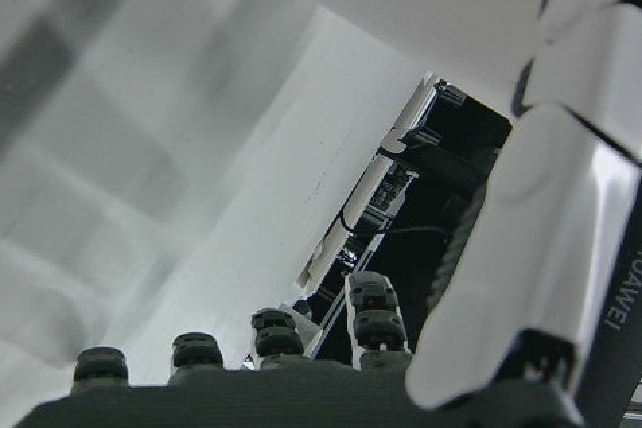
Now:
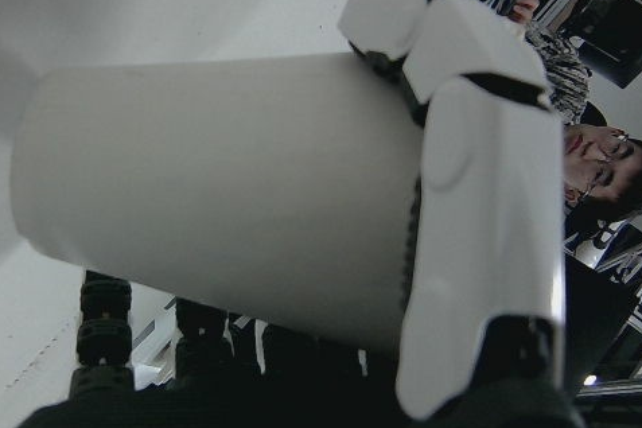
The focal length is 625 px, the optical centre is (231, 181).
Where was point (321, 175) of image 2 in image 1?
out of view
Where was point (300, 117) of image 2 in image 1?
out of view
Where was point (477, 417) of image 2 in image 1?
on the gripper
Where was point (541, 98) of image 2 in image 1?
on the gripper
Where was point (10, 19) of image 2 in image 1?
out of view
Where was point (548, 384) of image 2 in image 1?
on the gripper
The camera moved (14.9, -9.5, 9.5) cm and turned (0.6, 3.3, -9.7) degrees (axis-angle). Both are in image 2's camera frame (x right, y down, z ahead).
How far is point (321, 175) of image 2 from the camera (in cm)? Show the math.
Same point in image 1: out of view, so can't triangulate
Depth: about 10.7 cm
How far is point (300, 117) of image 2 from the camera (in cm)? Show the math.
Same point in image 1: out of view, so can't triangulate
Depth: about 11.2 cm
